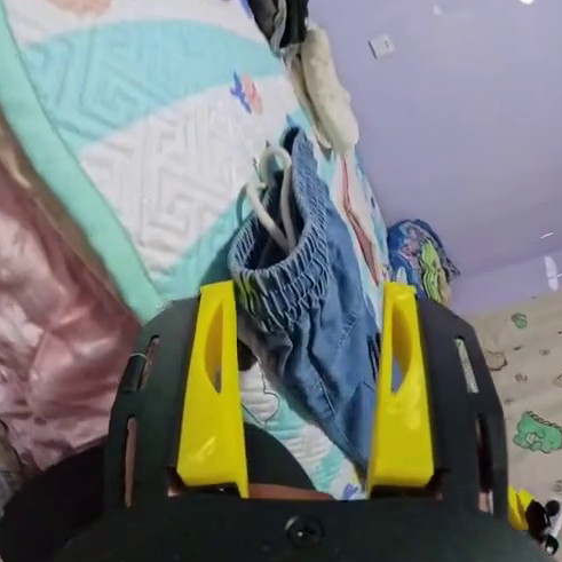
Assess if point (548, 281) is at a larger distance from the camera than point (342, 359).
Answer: Yes.
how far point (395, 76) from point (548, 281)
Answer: 79.4 inches.
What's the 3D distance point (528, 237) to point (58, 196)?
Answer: 121.5 inches.
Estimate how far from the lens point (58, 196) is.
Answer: 6.1 inches.
